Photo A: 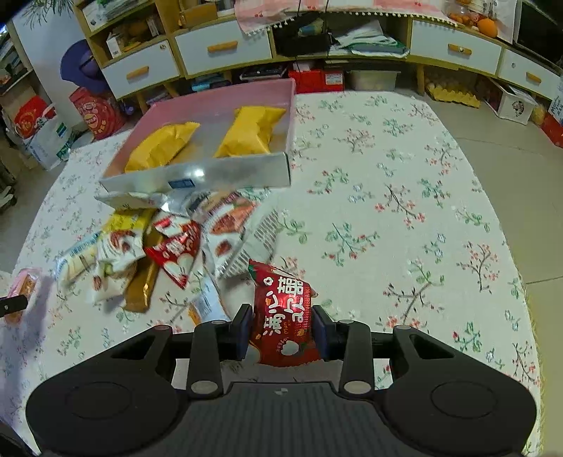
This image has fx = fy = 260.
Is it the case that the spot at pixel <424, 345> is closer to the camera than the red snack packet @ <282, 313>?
yes

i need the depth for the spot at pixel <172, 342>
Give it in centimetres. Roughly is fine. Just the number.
8

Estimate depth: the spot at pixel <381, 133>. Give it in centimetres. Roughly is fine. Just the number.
31

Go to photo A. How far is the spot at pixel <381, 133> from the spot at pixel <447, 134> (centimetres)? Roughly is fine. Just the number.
11

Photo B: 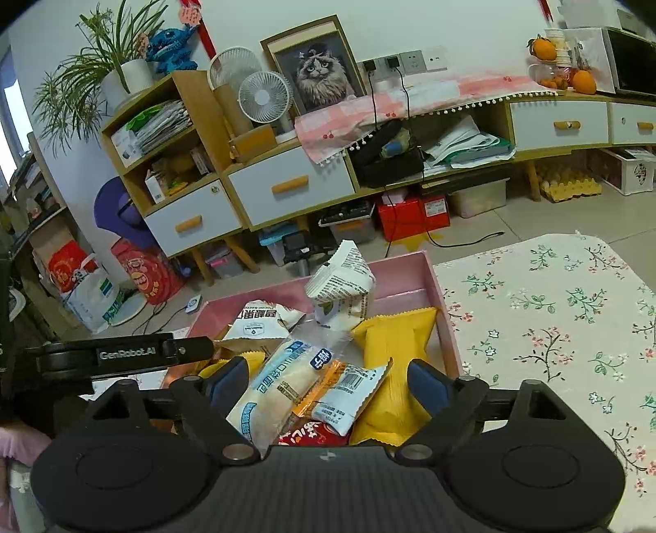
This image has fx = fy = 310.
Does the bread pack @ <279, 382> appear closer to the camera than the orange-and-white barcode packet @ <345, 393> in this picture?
no

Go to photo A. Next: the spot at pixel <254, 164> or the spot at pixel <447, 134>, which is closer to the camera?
spot at pixel <254, 164>

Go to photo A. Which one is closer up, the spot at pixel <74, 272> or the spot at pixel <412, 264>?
spot at pixel <412, 264>

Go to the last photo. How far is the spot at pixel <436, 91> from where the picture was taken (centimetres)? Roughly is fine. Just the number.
72

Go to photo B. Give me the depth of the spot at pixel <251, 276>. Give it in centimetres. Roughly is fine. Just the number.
114

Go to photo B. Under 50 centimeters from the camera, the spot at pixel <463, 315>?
yes

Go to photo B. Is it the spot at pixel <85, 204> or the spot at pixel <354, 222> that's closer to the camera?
spot at pixel <354, 222>

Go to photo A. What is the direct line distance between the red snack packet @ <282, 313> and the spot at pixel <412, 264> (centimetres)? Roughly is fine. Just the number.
14

